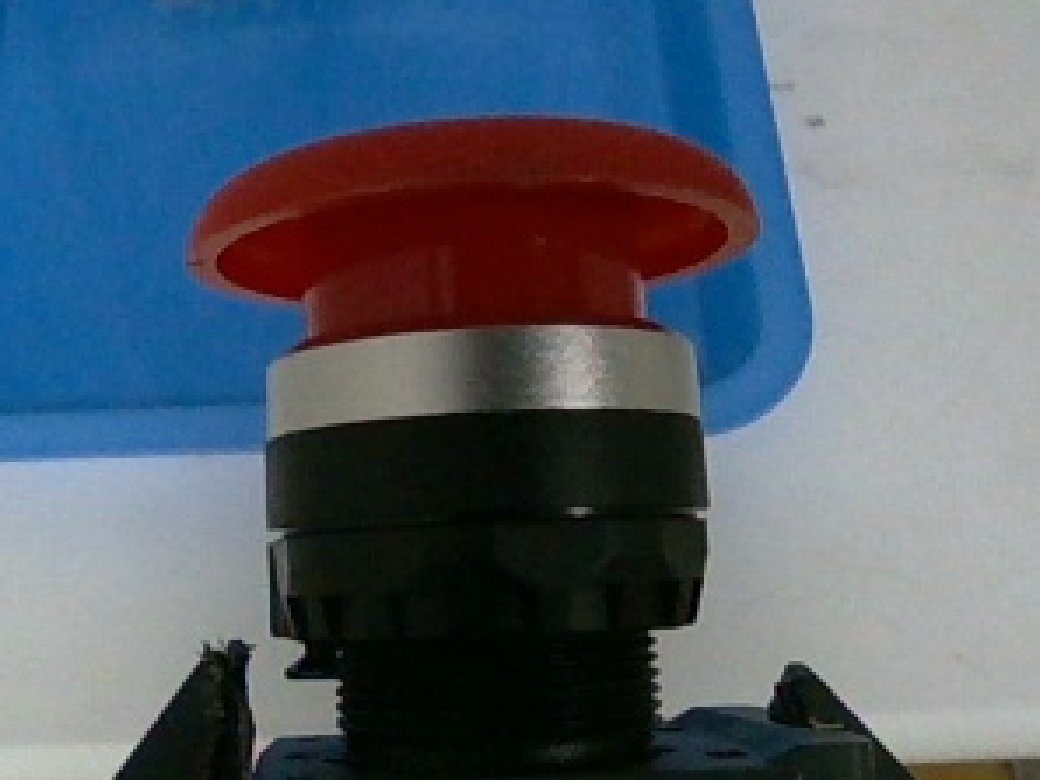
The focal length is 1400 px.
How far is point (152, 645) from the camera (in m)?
0.371
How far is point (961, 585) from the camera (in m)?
0.364
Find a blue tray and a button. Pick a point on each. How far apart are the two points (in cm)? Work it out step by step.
Blue tray: pixel (110, 243), depth ≈ 43.0 cm
Button: pixel (477, 386), depth ≈ 8.1 cm
Offset in the image plane ≈ 9.1 cm
Depth offset = 43.0 - 8.1 = 34.9 cm
Straight-line distance = √(offset in the image plane² + depth offset²) = √(9.1² + 34.9²) = 36.1 cm
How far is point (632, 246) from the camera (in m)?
0.088
